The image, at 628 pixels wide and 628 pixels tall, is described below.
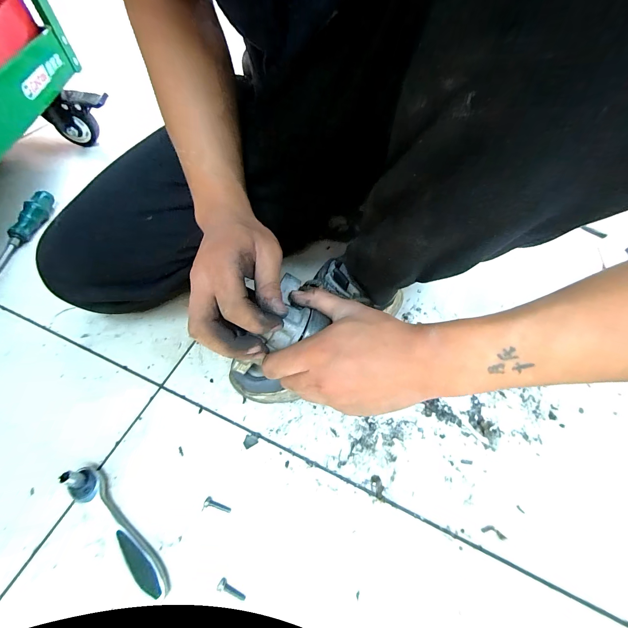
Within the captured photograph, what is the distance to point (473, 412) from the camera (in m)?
0.366

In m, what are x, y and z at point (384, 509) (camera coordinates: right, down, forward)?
(0.076, 0.211, 0.307)

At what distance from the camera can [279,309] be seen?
0.218 meters

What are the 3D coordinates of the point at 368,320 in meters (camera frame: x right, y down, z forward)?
(0.041, 0.005, 0.213)

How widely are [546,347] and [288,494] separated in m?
0.279

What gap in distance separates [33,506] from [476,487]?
467mm

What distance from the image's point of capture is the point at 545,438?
0.353 m

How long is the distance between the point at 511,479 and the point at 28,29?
0.972 meters

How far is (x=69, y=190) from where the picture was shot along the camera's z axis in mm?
583

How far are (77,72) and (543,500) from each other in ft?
3.303

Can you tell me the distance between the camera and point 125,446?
322 millimetres

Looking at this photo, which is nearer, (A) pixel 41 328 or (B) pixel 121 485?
(B) pixel 121 485

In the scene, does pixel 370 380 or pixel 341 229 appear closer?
pixel 370 380

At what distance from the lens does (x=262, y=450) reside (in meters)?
0.329

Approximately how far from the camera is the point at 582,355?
15.7cm

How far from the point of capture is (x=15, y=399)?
34.0 centimetres

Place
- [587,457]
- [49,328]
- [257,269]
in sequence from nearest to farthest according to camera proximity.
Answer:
[257,269], [587,457], [49,328]

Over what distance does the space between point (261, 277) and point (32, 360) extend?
0.359 metres

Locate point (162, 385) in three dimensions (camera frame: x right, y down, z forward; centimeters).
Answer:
(-19.2, 9.0, 36.1)

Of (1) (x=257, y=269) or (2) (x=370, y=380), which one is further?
(1) (x=257, y=269)

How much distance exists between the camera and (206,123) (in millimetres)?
266

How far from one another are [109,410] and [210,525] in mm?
178

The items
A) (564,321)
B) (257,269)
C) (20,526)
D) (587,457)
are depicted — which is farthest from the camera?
(587,457)
